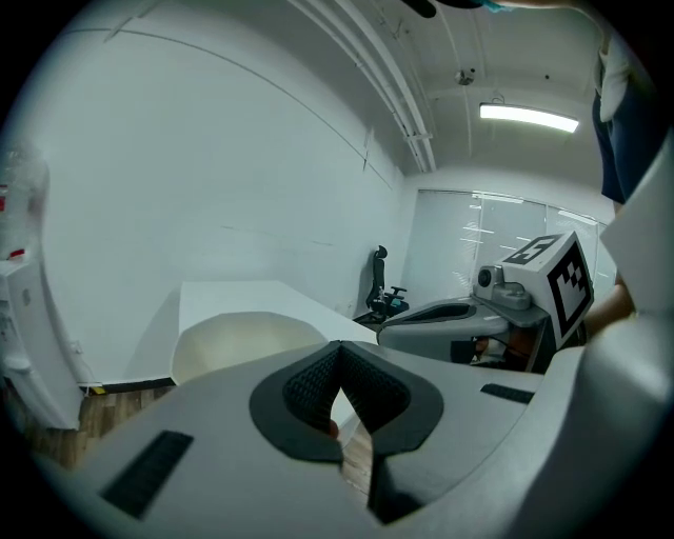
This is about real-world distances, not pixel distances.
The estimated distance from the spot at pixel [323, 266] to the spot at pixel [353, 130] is 1.72 metres.
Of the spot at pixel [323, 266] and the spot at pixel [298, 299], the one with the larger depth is the spot at pixel [323, 266].
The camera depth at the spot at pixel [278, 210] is 1.14 metres.
